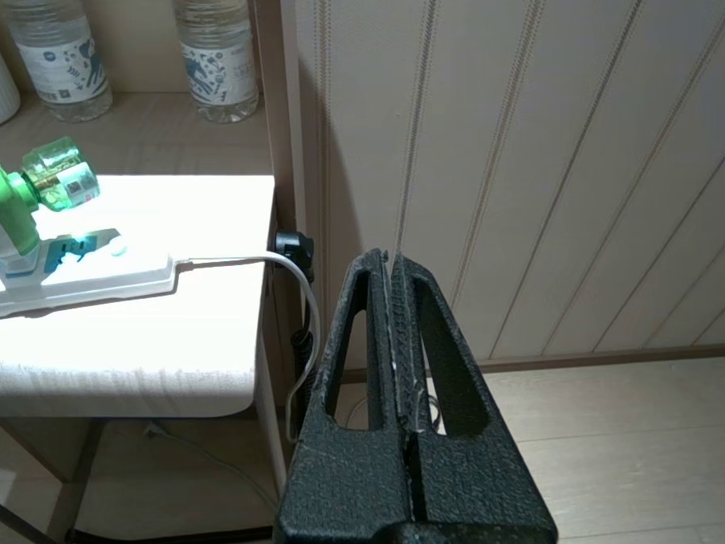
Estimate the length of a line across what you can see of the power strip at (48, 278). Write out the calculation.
Physical size ≈ 5.2 cm
Opposite edges: (43, 240), (53, 307)
Size in the image = √((53 - 43)² + (307 - 240)²) = 68 px
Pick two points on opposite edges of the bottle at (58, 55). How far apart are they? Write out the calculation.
Physical size ≈ 7.0 cm
Opposite edges: (27, 66), (94, 43)
Size in the image = √((94 - 27)² + (66 - 43)²) = 71 px
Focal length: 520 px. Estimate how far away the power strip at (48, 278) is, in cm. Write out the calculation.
Distance = focal length · physical size / size in the image = 520 · 5.2 / 68 = 39.8 cm
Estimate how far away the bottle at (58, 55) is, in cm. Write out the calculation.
Distance = focal length · physical size / size in the image = 520 · 7.0 / 71 = 51.3 cm
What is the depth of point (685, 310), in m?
1.13
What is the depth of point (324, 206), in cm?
84.0
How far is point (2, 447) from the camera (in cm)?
110.0
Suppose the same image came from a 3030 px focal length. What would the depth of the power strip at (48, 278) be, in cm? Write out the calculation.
Distance = focal length · physical size / size in the image = 3030 · 5.2 / 68 = 231.7 cm
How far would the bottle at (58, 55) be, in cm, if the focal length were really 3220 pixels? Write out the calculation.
Distance = focal length · physical size / size in the image = 3220 · 7.0 / 71 = 317.5 cm
